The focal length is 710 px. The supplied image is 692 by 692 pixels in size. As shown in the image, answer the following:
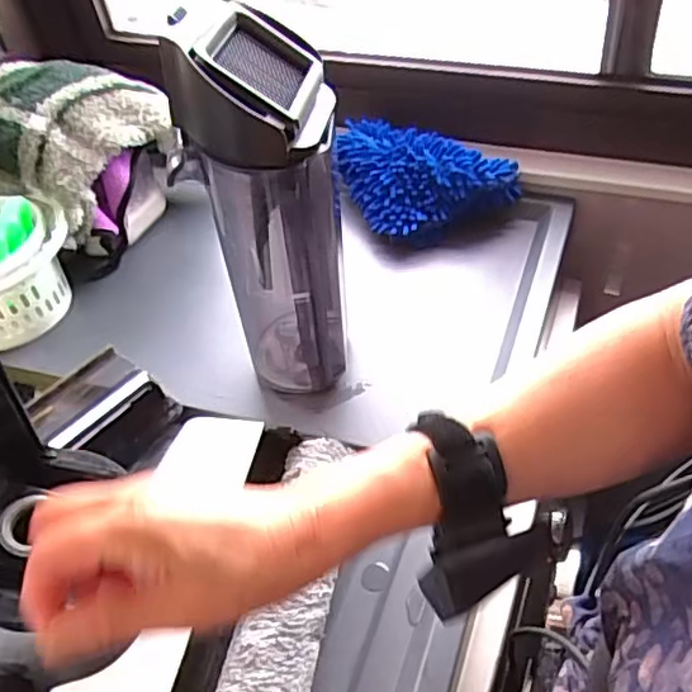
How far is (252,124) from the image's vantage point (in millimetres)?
433

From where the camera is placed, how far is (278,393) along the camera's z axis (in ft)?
2.051

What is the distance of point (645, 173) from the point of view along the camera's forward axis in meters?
0.742

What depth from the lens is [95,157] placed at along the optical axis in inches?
26.83

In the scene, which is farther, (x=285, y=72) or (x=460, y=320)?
(x=460, y=320)

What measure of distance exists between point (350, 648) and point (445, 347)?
343 mm

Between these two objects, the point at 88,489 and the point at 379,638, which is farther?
the point at 379,638

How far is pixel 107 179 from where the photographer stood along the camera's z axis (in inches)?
28.20

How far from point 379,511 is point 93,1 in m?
0.814

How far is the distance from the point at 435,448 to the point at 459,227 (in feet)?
1.459

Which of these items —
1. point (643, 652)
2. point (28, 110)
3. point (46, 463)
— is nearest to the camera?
point (643, 652)

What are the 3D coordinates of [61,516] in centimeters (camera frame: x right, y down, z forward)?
(-12.6, 7.6, 32.9)

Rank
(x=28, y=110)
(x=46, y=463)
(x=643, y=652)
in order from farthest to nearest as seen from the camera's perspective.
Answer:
(x=28, y=110) > (x=46, y=463) > (x=643, y=652)

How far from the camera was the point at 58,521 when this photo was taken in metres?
0.326

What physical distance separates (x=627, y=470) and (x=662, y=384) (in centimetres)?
5.4

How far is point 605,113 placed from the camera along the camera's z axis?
0.736 metres

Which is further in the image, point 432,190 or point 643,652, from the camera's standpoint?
point 432,190

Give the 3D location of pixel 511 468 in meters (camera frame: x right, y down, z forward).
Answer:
(0.087, 0.064, 0.363)

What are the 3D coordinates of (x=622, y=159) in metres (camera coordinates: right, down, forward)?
(0.306, -0.206, 0.754)

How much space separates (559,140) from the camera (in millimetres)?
767

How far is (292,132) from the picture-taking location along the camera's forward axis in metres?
0.447

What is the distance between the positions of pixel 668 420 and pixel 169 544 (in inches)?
10.11

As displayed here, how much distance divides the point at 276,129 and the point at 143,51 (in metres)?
0.594
